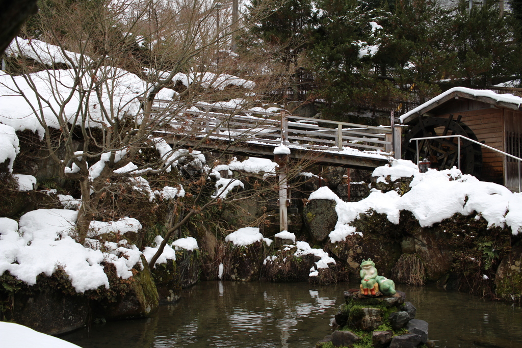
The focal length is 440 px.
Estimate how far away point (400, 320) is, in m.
6.684
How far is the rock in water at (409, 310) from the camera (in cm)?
696.5
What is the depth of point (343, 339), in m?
6.547
